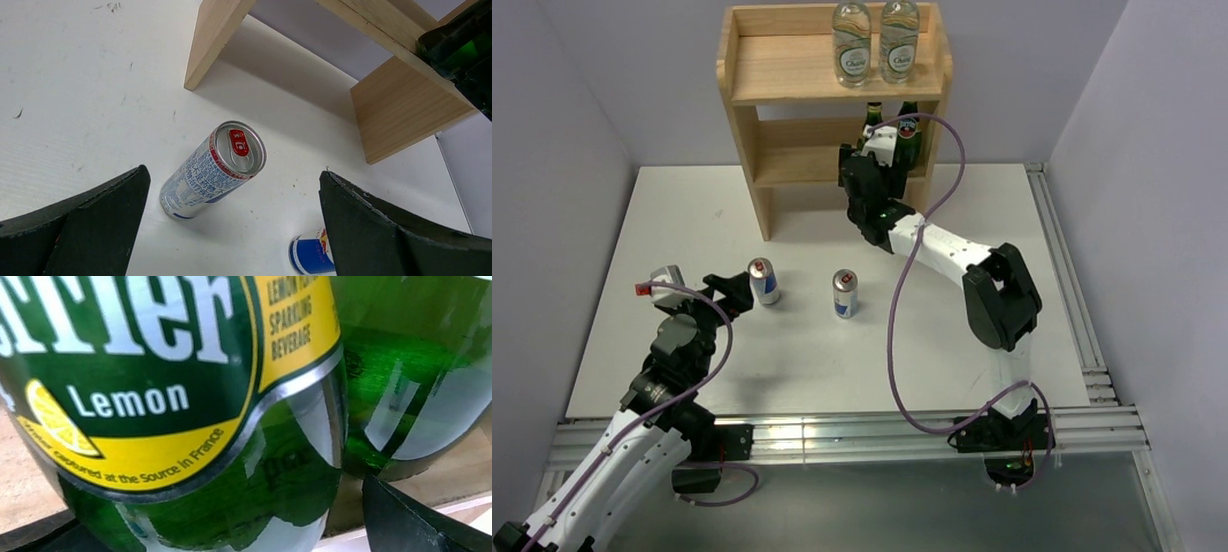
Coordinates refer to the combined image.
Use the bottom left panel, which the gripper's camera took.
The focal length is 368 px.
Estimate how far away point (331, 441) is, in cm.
8.7
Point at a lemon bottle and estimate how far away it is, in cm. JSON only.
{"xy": [176, 405], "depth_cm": 6.0}
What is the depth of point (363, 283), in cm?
8.8
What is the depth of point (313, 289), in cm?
6.4
